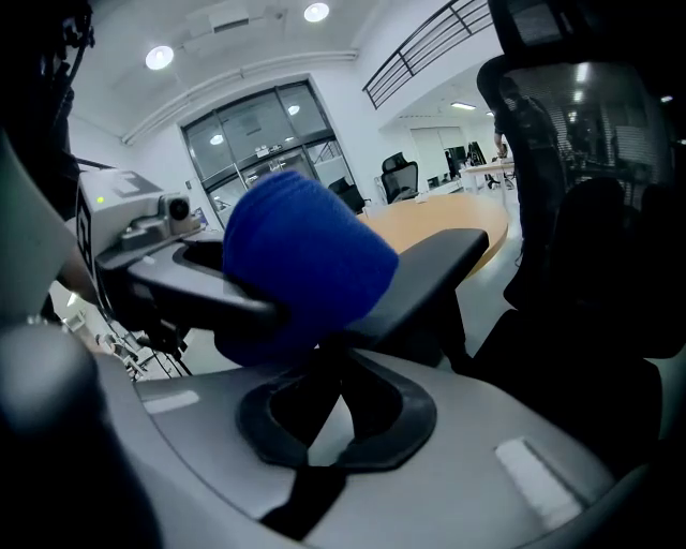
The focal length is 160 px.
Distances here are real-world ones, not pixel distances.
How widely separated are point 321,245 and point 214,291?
7.8cm

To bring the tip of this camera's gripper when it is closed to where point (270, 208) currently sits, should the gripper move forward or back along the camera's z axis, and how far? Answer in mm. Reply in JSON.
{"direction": "back", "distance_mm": 25}

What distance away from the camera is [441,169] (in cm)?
452.9

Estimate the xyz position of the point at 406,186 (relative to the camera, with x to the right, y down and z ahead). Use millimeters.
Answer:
(704, -916, 1639)

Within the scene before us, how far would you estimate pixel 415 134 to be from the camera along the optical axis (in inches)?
153.86

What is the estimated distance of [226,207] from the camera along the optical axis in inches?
129.37

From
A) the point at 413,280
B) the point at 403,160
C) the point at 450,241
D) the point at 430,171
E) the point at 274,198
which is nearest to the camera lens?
the point at 274,198

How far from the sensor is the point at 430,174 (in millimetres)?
4448

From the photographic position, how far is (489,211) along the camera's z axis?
36.2 cm

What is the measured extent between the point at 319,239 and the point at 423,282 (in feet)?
0.359

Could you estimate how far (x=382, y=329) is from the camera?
119 millimetres

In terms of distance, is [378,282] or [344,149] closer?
[378,282]

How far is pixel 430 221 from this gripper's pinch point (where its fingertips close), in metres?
0.506

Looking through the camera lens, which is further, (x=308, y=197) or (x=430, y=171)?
(x=430, y=171)

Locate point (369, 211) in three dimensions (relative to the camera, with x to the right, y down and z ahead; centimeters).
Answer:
(13.9, -30.9, 86.1)

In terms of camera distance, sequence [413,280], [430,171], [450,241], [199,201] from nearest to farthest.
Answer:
[413,280], [450,241], [199,201], [430,171]

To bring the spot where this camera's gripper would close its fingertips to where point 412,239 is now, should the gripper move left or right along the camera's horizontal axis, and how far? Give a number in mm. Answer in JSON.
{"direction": "right", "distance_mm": 188}

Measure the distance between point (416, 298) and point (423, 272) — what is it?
38mm

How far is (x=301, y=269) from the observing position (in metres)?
0.091

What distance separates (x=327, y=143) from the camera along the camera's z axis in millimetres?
3566

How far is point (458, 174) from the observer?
4720 millimetres

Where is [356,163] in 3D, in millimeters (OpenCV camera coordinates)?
(312, -2625, 3665)

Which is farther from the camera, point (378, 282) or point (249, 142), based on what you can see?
point (249, 142)

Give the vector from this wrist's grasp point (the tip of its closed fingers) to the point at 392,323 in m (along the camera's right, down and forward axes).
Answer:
(0.045, -0.009, 0.014)

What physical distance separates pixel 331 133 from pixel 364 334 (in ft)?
16.012

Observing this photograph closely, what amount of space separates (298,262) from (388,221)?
25.24 inches
